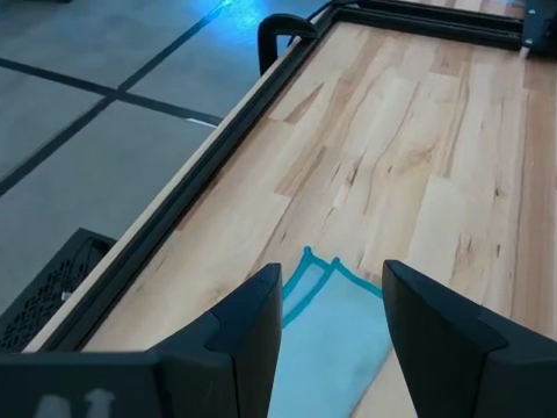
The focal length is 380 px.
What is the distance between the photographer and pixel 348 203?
1.338ft

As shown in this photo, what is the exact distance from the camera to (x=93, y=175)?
1683 millimetres

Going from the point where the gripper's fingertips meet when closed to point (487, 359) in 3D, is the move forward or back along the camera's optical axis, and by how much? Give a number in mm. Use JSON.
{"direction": "back", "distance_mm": 53}

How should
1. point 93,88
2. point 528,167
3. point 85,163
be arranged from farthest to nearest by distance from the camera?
point 93,88 > point 85,163 > point 528,167

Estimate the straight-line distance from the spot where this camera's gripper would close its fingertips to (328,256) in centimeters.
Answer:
26.3

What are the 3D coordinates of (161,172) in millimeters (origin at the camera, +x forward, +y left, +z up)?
(1673, 509, 160)

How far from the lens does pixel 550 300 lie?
32.3cm

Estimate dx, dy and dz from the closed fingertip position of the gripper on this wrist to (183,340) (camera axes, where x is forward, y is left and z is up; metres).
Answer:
(-0.046, 0.031, -0.002)

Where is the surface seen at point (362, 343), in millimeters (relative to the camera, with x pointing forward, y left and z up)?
(298, -68, -108)

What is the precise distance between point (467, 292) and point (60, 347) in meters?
0.356

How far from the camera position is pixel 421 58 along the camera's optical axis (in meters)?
0.587

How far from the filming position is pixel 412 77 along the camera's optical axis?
1.824 feet

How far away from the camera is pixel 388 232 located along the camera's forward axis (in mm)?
381

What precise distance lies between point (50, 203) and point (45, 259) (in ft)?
0.929

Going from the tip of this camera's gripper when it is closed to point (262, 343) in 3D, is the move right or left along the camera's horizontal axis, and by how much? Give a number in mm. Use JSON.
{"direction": "left", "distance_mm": 19}

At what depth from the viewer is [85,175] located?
168.6cm

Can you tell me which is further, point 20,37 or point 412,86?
point 20,37

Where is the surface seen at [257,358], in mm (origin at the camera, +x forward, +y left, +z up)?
(72, 4, -29)

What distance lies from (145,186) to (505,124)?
4.699 ft

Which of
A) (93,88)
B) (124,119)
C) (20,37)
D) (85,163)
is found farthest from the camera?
(20,37)

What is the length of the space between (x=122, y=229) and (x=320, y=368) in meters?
1.350

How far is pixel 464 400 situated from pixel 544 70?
2.157 feet

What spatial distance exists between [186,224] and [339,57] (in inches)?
14.94

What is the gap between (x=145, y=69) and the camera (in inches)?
87.49

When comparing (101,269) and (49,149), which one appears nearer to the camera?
(101,269)

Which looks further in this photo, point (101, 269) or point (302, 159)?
point (302, 159)

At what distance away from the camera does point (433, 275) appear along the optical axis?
1.138 ft
